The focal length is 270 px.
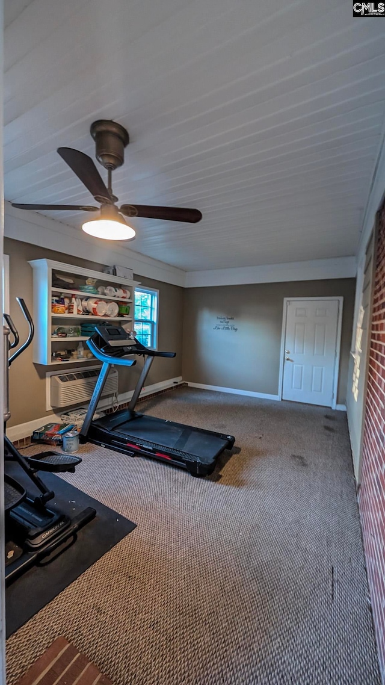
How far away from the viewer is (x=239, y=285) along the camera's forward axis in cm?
554

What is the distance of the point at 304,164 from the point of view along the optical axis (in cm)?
205

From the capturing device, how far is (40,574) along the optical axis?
5.12 feet

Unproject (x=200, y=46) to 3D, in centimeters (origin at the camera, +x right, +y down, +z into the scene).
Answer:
(4, -132, 120)

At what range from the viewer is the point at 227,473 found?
8.84ft

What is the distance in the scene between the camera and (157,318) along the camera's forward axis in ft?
17.6

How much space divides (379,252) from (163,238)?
105 inches

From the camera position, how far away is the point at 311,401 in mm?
4973

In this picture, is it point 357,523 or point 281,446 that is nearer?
point 357,523

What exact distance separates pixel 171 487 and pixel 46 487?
1.02 m

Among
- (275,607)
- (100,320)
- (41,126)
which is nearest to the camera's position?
(275,607)

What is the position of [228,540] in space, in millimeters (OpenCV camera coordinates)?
(246, 1361, 1844)

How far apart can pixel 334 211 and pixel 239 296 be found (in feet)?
9.25

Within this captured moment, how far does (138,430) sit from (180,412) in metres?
1.18

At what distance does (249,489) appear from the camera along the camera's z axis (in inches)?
95.8

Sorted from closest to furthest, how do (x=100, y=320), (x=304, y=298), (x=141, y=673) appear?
(x=141, y=673) → (x=100, y=320) → (x=304, y=298)

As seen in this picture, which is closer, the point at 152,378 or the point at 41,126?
the point at 41,126

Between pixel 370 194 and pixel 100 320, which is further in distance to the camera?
pixel 100 320

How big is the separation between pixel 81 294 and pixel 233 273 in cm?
318

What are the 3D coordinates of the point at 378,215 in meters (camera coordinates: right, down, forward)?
(1.49, -1.02, 2.15)

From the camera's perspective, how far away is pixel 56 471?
1979mm

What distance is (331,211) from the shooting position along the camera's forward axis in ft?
9.33

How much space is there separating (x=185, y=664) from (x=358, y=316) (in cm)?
369
